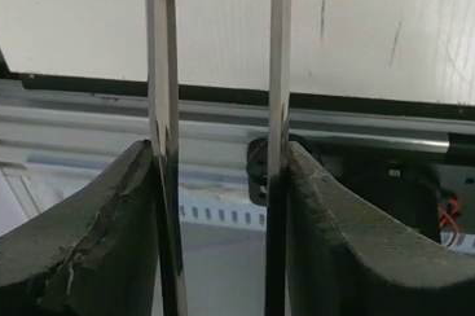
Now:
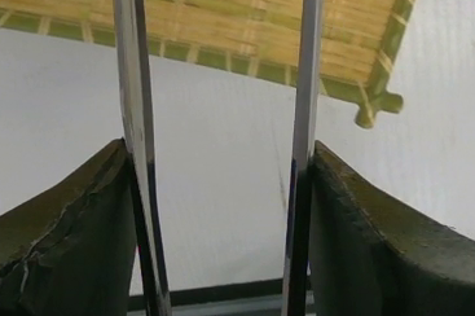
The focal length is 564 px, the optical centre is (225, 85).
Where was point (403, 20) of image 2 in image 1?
out of view
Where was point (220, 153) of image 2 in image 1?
out of view
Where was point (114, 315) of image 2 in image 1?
on the gripper
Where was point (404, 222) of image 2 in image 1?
on the gripper
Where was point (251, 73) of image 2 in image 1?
out of view
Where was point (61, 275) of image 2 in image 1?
on the gripper
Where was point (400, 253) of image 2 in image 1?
on the gripper
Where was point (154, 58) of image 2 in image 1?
out of view
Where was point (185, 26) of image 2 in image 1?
out of view
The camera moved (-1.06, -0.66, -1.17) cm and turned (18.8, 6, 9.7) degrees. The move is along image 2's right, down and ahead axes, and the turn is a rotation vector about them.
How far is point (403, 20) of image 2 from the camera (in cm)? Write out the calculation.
Match in image 1: out of view, so can't triangulate
Depth ≈ 25.4 cm
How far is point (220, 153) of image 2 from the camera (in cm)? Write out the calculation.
Match in image 1: out of view, so can't triangulate
Depth ≈ 30.4 cm
